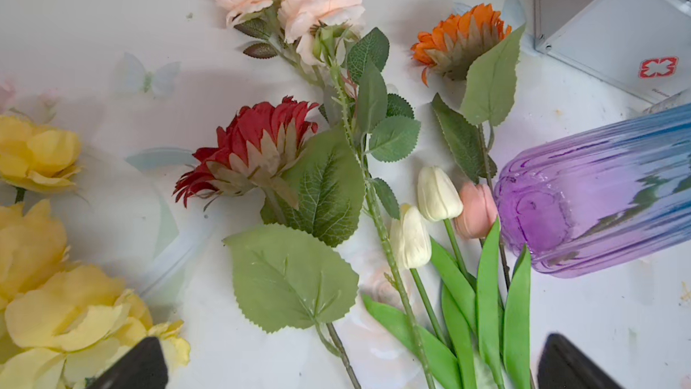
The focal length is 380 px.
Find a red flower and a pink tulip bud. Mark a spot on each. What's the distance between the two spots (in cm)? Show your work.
Red flower: at (261, 144), depth ≈ 23.2 cm
Pink tulip bud: at (476, 219), depth ≈ 30.1 cm
Gap across the image ≈ 16.3 cm
Depth gap = 30.1 - 23.2 = 6.9 cm
Total distance = √(gap across the image² + depth gap²) = √(16.3² + 6.9²) = 17.7 cm
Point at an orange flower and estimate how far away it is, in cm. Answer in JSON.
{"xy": [445, 49], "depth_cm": 33.6}
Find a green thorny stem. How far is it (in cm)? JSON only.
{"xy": [336, 73], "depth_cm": 29.5}
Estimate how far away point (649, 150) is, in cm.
23.6
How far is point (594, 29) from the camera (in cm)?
40.0
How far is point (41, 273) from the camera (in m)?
0.17
